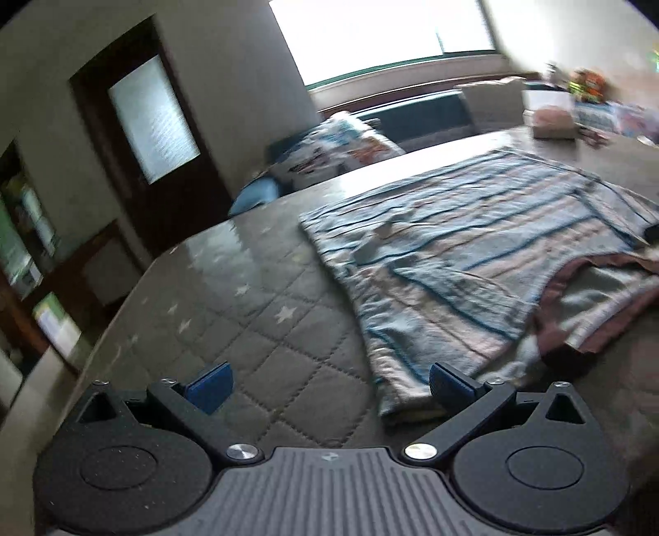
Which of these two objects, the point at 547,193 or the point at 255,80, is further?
the point at 255,80

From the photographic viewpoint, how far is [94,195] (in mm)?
1760

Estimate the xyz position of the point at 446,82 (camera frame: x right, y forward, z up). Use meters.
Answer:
(0.940, 1.962, 1.709)

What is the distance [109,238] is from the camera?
5.977 ft

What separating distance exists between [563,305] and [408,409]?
0.136 m

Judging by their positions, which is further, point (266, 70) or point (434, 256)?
point (266, 70)

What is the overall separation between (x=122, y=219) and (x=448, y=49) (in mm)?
3225

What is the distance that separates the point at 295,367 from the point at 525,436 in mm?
189

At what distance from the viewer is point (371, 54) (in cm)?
210.0

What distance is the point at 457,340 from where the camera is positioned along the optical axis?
18.9 cm

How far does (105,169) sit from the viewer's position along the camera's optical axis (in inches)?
66.57

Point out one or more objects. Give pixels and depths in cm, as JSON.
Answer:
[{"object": "dark door", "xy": [153, 136], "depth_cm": 192.8}, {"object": "grey quilted star-print table cover", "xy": [247, 297], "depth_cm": 34.0}, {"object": "dark maroon collar", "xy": [577, 289], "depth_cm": 17.7}, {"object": "dark sofa", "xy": [428, 116], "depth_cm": 168.3}]

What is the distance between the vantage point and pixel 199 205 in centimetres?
210.4

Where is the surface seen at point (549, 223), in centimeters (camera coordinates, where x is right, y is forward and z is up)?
(22.4, 25.2, 6.9)

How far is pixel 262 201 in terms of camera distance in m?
1.284

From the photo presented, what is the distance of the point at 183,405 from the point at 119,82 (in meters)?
2.834

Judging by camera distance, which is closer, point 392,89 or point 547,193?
point 547,193

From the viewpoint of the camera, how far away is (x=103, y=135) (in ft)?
5.390
